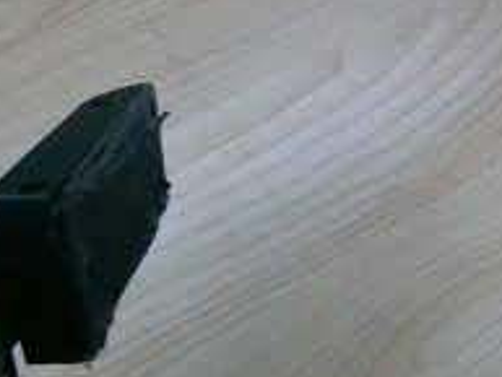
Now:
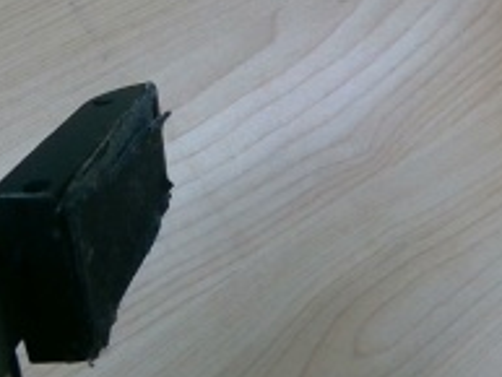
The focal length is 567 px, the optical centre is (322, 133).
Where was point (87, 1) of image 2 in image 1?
[170, 29]
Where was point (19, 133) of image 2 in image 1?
hidden
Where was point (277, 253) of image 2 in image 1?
[343, 268]
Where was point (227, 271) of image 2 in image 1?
[297, 283]
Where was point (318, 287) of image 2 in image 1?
[381, 301]
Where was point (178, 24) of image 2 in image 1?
[252, 53]
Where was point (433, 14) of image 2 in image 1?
[487, 52]
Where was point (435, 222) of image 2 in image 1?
[490, 246]
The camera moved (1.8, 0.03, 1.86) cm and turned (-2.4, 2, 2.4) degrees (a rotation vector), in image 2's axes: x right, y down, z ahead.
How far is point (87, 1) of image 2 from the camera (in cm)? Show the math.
Same point in image 1: (170, 29)
Lens distortion: small
Corrected for the turn = (170, 29) rotated by (2.4, -2, -2.4) degrees = (142, 10)
Shift in x = 142 − 87 = 55 px
Pixels from centre = 142 − 322 = -180 px
Depth = (focal length × move right − pixels from centre × move ahead) / shift = (567 × 1.8 − (-180) × 1.86) / 55 = (1020.6 − (-334.8)) / 55 = 1355.4 / 55 = 24.6 cm
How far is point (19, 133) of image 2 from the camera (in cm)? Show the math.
Same point in image 1: hidden, so can't triangulate
Depth by eye ≈ 21.2 cm
